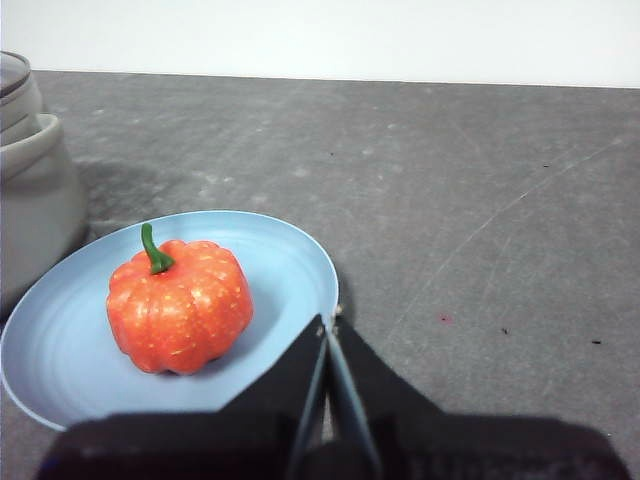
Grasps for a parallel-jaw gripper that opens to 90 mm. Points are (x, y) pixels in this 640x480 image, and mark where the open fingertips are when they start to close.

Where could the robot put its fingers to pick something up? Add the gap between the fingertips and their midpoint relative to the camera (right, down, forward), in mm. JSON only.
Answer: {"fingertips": [[92, 318], [254, 268]], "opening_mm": 90, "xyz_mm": [-85, 30, 258]}

